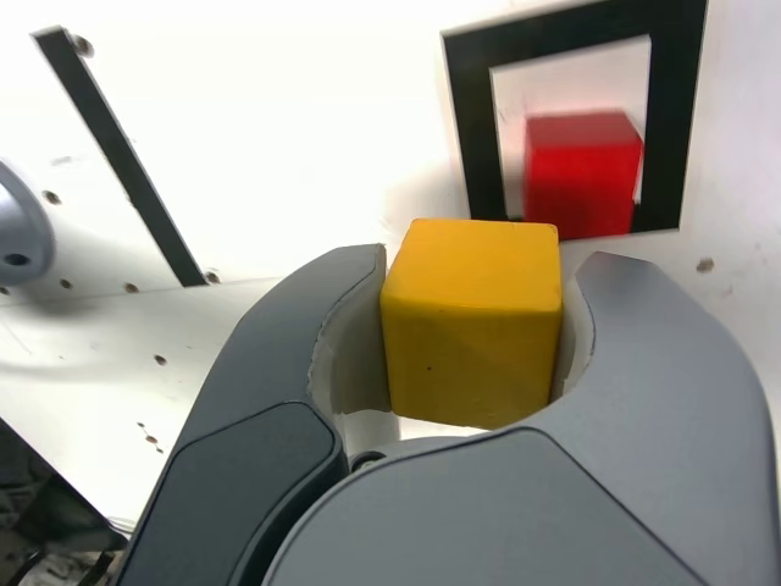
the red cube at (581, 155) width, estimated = 4.0 centimeters
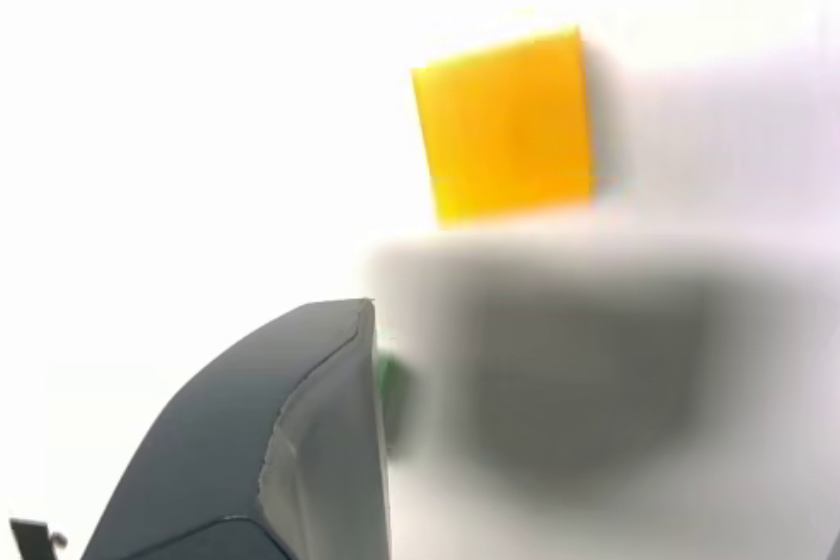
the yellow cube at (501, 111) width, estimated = 3.9 centimeters
